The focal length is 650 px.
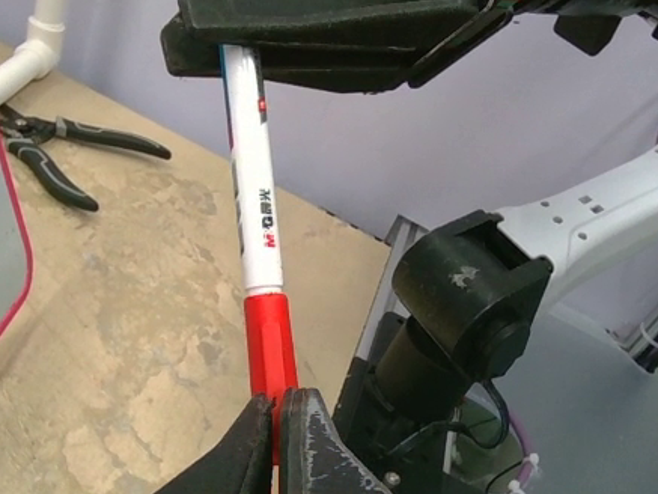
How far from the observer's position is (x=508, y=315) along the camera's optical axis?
14.74 inches

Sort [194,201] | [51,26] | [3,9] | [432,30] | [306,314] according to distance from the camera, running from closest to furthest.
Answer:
1. [432,30]
2. [306,314]
3. [194,201]
4. [51,26]
5. [3,9]

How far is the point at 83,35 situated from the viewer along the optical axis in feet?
2.38

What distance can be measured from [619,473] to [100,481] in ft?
1.34

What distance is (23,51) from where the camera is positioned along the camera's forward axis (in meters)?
0.62

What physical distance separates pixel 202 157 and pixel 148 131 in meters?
0.06

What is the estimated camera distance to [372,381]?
45.8 centimetres

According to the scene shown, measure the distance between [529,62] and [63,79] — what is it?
0.46 meters

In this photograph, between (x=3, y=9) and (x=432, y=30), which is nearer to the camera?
(x=432, y=30)

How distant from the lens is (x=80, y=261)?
45.8cm

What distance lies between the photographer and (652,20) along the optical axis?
30.3 cm

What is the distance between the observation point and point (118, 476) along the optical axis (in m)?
0.33

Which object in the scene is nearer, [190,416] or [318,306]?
[190,416]

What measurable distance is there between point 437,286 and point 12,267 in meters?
0.24

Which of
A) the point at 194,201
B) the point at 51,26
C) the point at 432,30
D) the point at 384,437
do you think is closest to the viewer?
the point at 432,30

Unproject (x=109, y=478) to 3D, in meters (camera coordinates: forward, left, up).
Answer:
(0.330, 0.116, -0.121)

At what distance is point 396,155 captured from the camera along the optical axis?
0.70 m

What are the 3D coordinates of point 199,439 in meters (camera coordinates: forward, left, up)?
(0.376, 0.077, -0.114)

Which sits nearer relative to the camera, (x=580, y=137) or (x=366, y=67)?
(x=366, y=67)

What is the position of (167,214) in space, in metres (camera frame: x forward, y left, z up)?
(0.553, 0.138, 0.027)

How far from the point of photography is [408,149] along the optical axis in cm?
69.4

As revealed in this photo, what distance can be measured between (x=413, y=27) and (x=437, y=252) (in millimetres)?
222

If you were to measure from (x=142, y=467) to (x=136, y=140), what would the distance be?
13.28 inches
